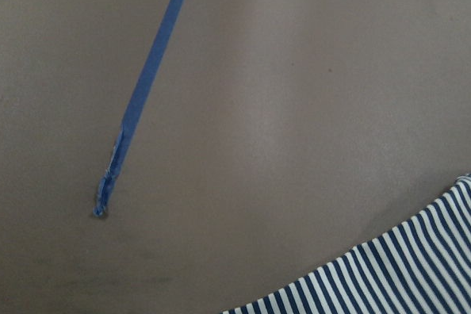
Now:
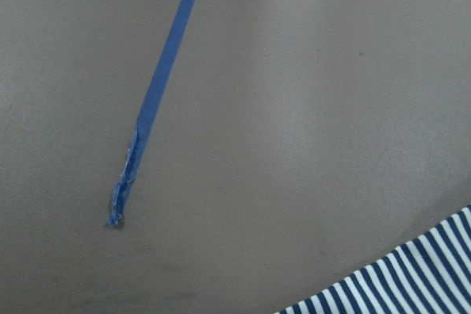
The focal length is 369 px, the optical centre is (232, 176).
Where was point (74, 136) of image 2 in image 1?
[62, 131]
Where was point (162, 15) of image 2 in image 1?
[150, 19]
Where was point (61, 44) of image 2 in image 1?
[52, 40]
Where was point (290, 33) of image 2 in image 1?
[268, 46]
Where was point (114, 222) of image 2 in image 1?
[99, 213]
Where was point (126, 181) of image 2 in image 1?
[111, 176]
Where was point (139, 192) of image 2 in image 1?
[122, 186]
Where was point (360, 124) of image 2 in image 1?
[323, 135]
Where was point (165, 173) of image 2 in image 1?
[147, 170]
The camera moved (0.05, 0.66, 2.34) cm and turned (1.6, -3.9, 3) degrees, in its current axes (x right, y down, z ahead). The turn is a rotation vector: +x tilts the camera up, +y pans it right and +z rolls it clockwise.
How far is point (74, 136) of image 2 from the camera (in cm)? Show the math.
Same point in image 1: (62, 131)
Lens distortion: small
With the camera's turn undone = (62, 131) rotated by (-1.6, 3.9, -3) degrees = (90, 151)
Parallax in x = 90 - 74 = 16 px
Pixels from centre = 90 - 232 = -142 px
Depth = (focal length · move right - pixels from centre · move ahead) / parallax = (369 · 0.05 - (-142) · 2.34) / 16 = (18.45 - (-332.28)) / 16 = 350.73 / 16 = 21.9 cm
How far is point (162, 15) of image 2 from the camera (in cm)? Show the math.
Same point in image 1: (150, 19)
Lens distortion: small
With the camera's turn undone = (150, 19) rotated by (-1.6, 3.9, -3) degrees = (169, 37)
Parallax in y = 37 - 15 = 22 px
Pixels from centre = 37 - 176 = -139 px
Depth = (focal length · move down - pixels from centre · move ahead) / parallax = (369 · 0.66 - (-139) · 2.34) / 22 = (243.54 - (-325.26)) / 22 = 568.8 / 22 = 25.9 cm
